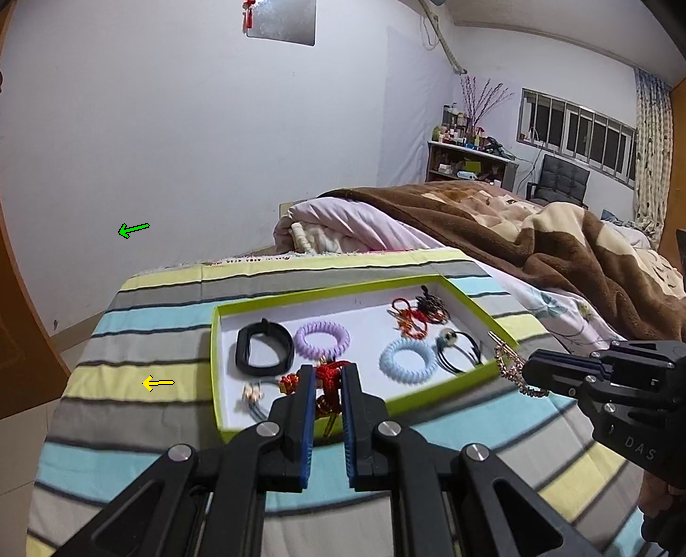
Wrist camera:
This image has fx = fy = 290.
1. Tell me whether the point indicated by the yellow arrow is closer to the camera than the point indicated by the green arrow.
yes
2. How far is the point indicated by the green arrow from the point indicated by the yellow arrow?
101.0 cm
